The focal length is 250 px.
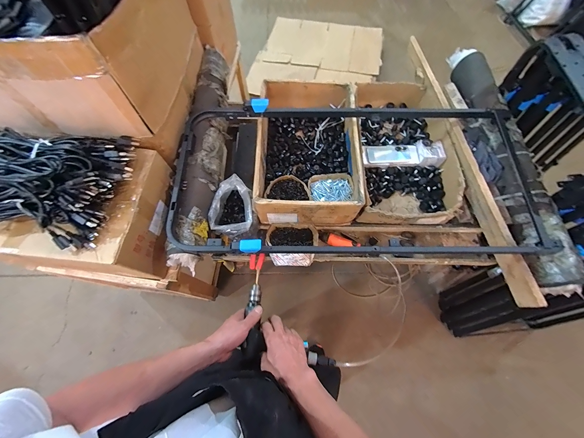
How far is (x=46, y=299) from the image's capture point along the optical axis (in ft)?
4.788

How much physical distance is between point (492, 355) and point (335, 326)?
0.863 metres

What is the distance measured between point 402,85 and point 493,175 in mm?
498

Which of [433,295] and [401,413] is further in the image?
[433,295]

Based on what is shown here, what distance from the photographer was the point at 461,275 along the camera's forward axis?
153.1 centimetres

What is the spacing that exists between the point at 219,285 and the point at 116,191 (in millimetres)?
933

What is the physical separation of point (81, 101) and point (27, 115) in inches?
7.98

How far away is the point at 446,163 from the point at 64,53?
44.67 inches

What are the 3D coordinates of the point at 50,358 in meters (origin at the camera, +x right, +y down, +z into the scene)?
(-1.332, 0.769, 1.354)

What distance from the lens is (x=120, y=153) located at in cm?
65.0

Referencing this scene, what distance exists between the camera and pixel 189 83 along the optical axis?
0.889m

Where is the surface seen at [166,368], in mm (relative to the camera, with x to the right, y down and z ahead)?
(-235, 279, 458)

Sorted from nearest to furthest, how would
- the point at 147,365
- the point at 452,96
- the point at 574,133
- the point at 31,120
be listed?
the point at 147,365 < the point at 31,120 < the point at 452,96 < the point at 574,133

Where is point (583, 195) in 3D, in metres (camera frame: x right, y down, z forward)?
(0.801, -0.063, 0.675)

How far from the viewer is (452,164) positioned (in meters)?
0.906

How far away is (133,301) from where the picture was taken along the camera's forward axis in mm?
1421

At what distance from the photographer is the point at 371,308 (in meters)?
1.465

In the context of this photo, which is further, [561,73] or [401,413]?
[401,413]

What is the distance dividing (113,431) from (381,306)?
4.655 ft

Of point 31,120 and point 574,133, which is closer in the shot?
point 31,120

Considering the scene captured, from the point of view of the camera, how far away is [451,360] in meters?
1.389

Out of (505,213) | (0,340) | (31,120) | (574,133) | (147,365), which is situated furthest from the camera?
(0,340)

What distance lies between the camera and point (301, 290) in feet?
4.917
